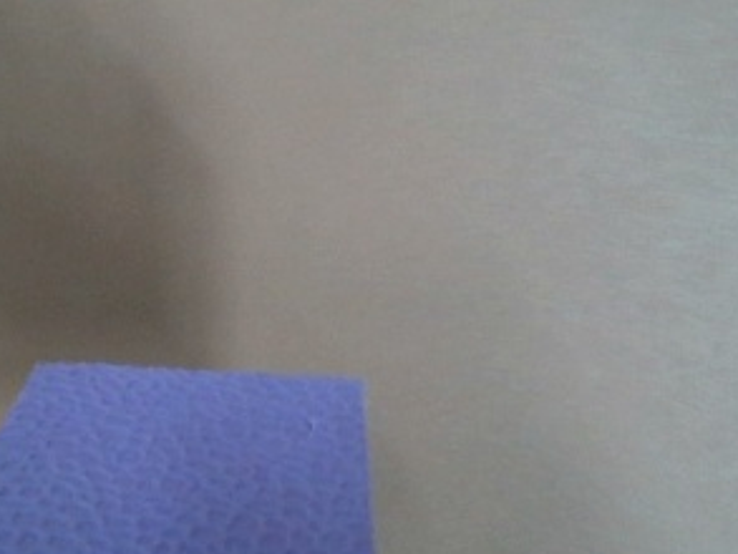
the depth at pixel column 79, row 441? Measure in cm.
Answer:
13.9 cm.
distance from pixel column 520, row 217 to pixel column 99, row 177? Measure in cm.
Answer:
10.1 cm.
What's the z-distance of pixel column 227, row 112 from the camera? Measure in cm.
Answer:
22.6 cm.
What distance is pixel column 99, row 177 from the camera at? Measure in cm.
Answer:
23.0 cm.
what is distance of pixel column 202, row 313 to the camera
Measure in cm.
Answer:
24.3 cm.
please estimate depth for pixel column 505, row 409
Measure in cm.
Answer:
25.7 cm.
